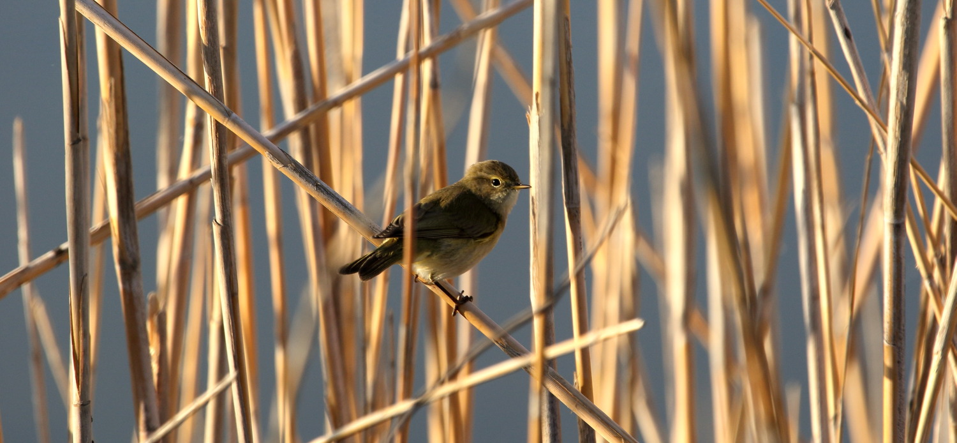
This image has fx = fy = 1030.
Along its longest axis, the small bird seen at [450, 226] measures 11 cm.
The camera sees the small bird seen at [450, 226] at a depth of 62 cm.
